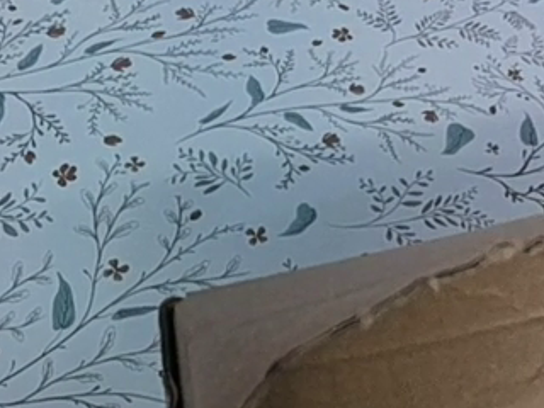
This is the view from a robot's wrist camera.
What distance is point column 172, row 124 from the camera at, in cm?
38.1cm
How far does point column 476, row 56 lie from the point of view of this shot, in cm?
43.7cm
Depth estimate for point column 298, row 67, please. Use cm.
41.7cm
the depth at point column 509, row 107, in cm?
40.7cm
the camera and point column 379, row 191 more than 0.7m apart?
no
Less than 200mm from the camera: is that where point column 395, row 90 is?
no
